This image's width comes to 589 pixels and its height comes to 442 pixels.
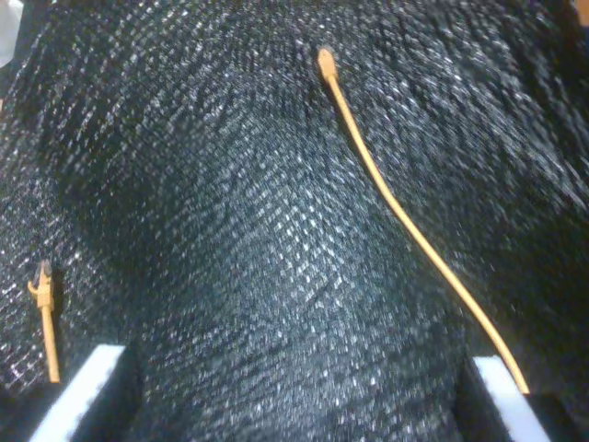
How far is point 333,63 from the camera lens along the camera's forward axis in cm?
49.6

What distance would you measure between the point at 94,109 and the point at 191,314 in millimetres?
199

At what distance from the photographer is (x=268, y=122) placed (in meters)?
0.47

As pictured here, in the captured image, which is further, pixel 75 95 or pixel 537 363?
pixel 75 95

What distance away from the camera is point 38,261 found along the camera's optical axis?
1.366ft

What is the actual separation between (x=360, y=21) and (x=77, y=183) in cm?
28.4

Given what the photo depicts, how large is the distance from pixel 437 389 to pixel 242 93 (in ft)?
0.93

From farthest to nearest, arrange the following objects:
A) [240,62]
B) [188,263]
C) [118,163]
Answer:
[240,62], [118,163], [188,263]

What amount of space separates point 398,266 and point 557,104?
209 mm

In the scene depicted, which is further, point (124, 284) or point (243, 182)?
point (243, 182)

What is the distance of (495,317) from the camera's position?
0.41 metres

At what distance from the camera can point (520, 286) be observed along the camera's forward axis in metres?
0.42

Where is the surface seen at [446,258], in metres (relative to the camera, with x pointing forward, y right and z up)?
(0.427, 0.111, -0.030)

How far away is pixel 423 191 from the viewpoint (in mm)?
451

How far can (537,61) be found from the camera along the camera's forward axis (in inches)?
19.81

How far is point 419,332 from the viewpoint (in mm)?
402

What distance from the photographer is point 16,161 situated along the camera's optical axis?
45.1 centimetres

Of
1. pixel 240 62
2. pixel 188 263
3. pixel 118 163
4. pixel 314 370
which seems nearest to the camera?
pixel 314 370

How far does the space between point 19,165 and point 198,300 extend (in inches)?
7.31

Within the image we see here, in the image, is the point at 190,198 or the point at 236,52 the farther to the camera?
the point at 236,52

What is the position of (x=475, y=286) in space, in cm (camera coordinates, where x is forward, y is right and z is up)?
(41.8, 12.9, -5.0)

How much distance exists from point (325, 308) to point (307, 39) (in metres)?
0.25

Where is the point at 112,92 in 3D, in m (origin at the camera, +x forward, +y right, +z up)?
(0.479, -0.160, 0.107)
